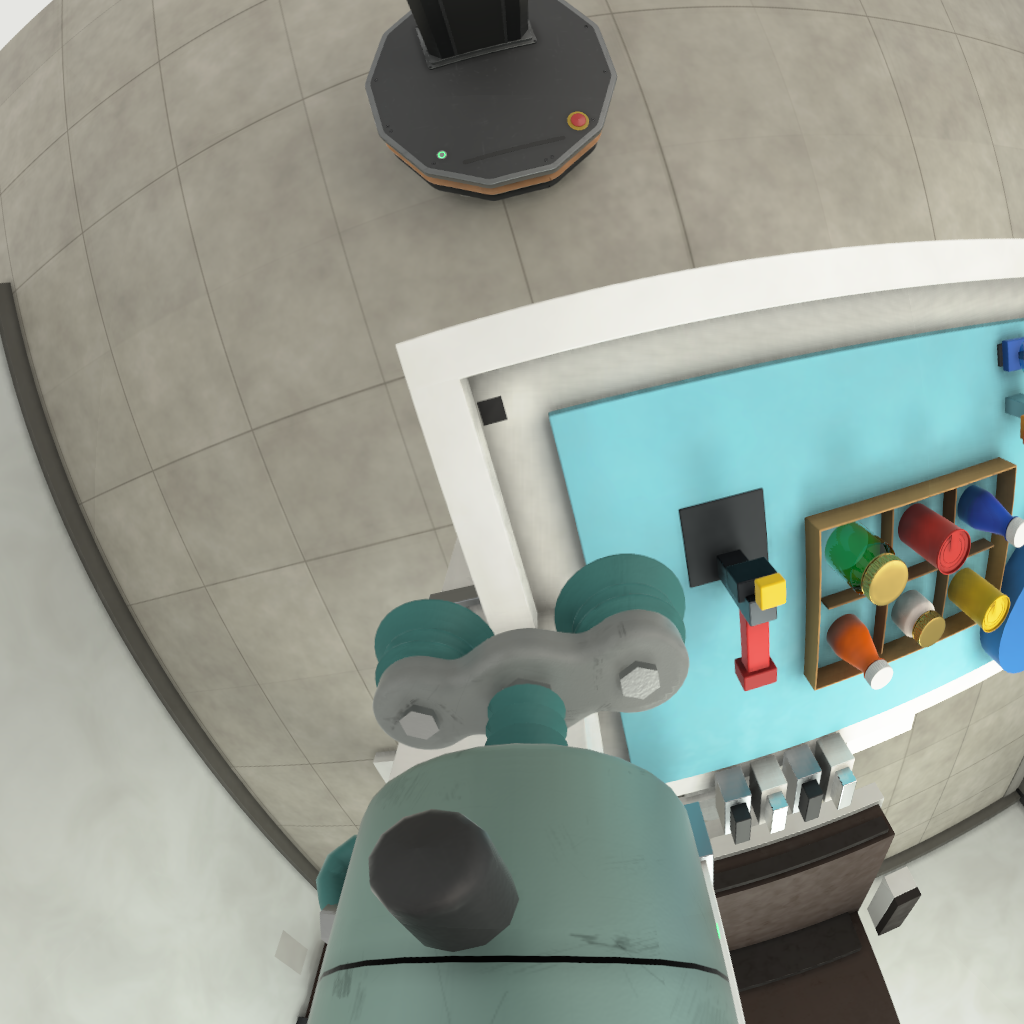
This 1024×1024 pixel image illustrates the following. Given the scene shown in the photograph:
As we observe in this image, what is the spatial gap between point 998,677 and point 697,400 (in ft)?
9.134

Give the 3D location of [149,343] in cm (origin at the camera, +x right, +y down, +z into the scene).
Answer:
(-115.6, -53.7, 136.2)

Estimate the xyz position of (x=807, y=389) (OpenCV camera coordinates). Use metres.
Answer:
(0.313, -0.130, 0.493)

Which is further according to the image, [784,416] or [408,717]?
[784,416]

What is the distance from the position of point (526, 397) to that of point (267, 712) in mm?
1914

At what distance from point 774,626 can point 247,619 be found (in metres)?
1.712

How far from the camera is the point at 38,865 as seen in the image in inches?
36.42

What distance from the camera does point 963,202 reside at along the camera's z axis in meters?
1.093

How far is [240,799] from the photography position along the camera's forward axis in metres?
2.018

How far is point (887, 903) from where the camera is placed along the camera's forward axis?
1.173 meters

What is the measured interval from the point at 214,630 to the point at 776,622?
1869 millimetres

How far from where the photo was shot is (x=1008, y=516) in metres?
0.452

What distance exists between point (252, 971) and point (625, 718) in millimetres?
2429

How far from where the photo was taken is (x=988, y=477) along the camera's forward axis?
20.29 inches

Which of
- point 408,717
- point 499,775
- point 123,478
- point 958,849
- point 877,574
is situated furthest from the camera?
point 958,849

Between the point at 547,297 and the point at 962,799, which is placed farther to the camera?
the point at 962,799

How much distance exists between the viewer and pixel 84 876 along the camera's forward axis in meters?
1.077

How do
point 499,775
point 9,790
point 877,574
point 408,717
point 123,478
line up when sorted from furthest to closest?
point 123,478 > point 9,790 > point 877,574 > point 408,717 > point 499,775

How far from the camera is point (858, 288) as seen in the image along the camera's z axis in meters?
0.429

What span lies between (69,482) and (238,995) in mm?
2286

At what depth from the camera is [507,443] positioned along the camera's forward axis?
0.554 meters

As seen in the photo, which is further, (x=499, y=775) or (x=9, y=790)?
(x=9, y=790)

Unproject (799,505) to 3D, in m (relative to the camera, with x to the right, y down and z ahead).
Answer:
(0.324, -0.007, 0.540)
